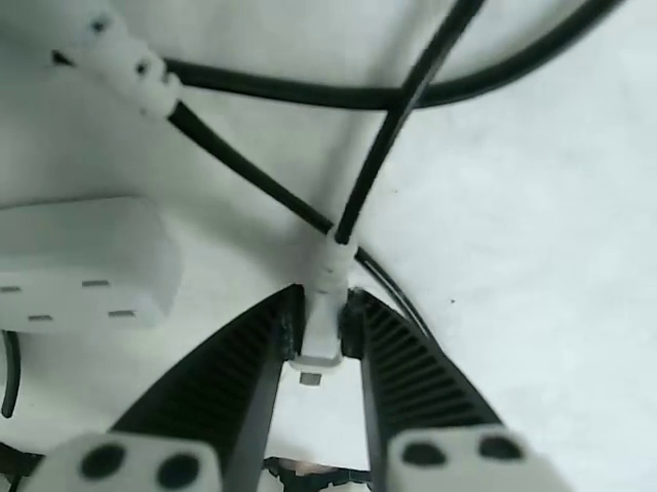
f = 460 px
Query: What's nearer the camera in this picture, the spot at column 297, row 434 or the white outlet socket block near column 81, row 262?
Result: The white outlet socket block near column 81, row 262.
Query: Estimate the distance that separates the white two-prong plug near column 320, row 308 and the spot at column 301, row 257. (Unit: centimeters)
Result: Roughly 1.4cm.
Query: The white two-prong plug near column 320, row 308 or the spot at column 283, row 129, farther from camera?
Result: The white two-prong plug near column 320, row 308.
Query: please estimate depth for the spot at column 148, row 89
(Unit: centimeters)
Result: Roughly 7.7cm.
Query: Please tell me the depth of the spot at column 377, row 110 as seen from the camera. (Unit: centimeters)
Result: Roughly 8.8cm.
